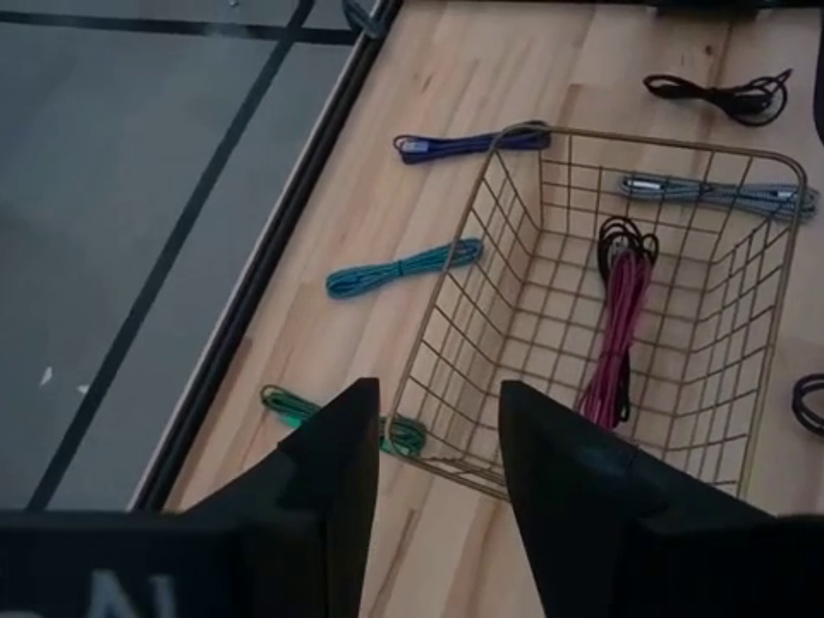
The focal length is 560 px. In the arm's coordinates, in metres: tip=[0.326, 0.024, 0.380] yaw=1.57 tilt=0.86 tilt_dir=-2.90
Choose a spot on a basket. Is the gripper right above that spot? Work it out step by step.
Basket: pixel (514, 320)
Where the gripper would land: (542, 554)
Offset right in the image ≈ -0.003 m
Offset up in the image ≈ 0.202 m
Image right, in the arm's axes = (cos(yaw), sin(yaw)) = (cos(1.57), sin(1.57)) = (0.001, 1.000)
Image up, in the arm's axes = (-sin(yaw), cos(yaw)) = (-1.000, 0.001)
Move = offset right * image right + offset up * image up = -0.003 * (0.001, 1.000) + 0.202 * (-1.000, 0.001) = (-0.202, -0.003) m
Target = tip + move = (0.326, 0.024) + (-0.202, -0.003) = (0.124, 0.021) m
Distance to move = sqrt((-0.202)^2 + (-0.003)^2) = 0.202 m
Lined up (within 0.02 m)? 0.202 >= 0.02, so no
